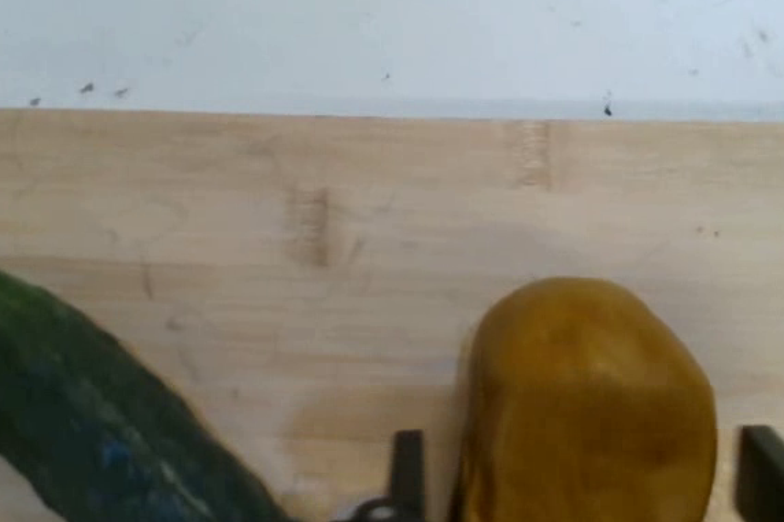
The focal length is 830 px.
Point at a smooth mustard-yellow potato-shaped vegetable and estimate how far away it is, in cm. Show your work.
Position in the image: (584, 430)
Edges: (466, 422), (716, 454)
Size in the image = √((716 - 466)² + (454 - 422)²) = 252 px
True size ≈ 5.6 cm
Distance = focal length × true size / size in the image = 830 × 5.6 / 252 = 18.4 cm
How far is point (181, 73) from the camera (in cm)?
26.6
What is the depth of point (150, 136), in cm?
25.7
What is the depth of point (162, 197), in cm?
25.4
